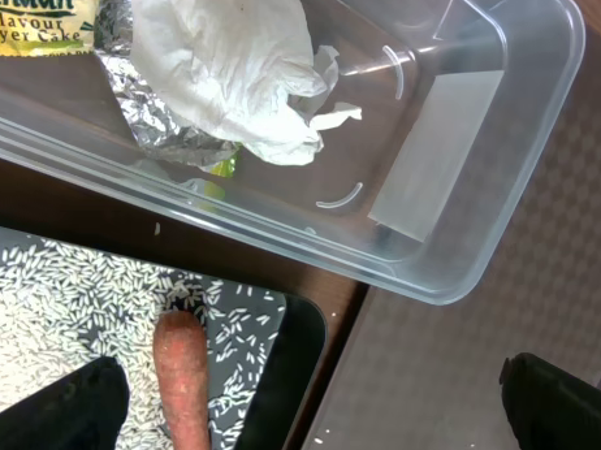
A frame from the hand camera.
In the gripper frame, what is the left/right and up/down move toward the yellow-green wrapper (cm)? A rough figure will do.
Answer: Left 12 centimetres; up 7 centimetres.
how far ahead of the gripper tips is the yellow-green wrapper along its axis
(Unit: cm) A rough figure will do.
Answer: About 12 centimetres.
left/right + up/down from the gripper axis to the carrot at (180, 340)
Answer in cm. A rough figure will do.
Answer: Left 6 centimetres; down 7 centimetres.
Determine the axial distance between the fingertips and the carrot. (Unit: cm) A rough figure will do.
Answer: About 9 centimetres.
